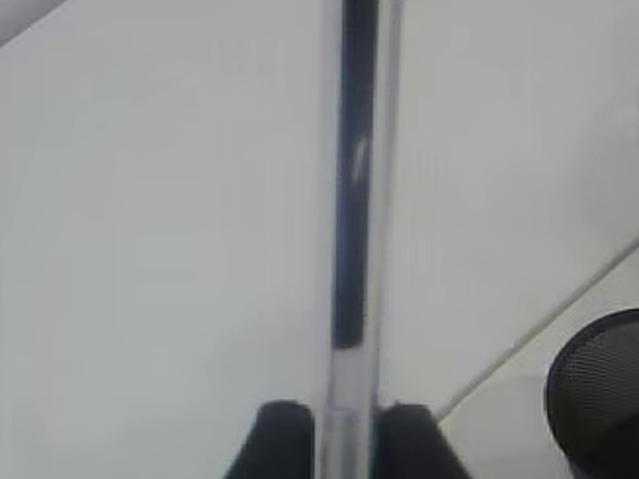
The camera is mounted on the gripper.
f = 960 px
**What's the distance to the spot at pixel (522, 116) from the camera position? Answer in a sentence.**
The spot at pixel (522, 116) is at a depth of 25 inches.

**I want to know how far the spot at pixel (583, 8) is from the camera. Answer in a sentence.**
The distance from the camera to the spot at pixel (583, 8) is 26 inches.

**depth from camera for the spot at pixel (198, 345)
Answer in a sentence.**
From the look of it, the spot at pixel (198, 345) is 24 inches from the camera.

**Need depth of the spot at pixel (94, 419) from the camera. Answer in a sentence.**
From the viewpoint of this photo, the spot at pixel (94, 419) is 24 inches away.

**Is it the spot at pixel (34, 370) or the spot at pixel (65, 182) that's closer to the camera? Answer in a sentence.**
Of the spot at pixel (34, 370) and the spot at pixel (65, 182), the lower depth value goes to the spot at pixel (34, 370).

